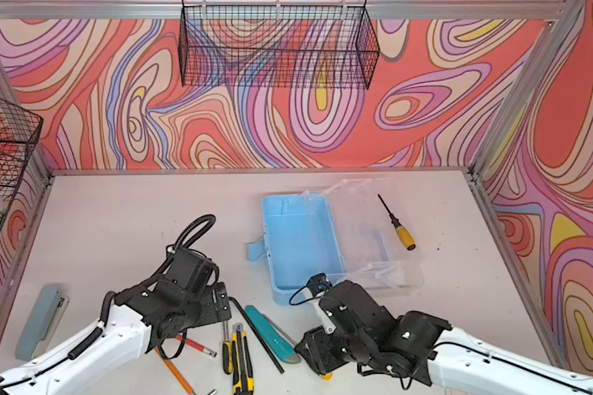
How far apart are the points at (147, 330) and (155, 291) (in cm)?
10.1
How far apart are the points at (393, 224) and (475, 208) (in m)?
0.33
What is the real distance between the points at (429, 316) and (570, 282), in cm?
55.3
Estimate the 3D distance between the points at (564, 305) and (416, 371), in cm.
60.5
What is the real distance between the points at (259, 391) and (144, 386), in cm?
22.2
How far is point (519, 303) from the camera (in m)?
1.00
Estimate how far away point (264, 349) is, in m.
0.91
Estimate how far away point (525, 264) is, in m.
1.10
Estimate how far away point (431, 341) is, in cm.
56.3
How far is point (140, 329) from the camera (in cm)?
56.2
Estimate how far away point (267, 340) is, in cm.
91.8
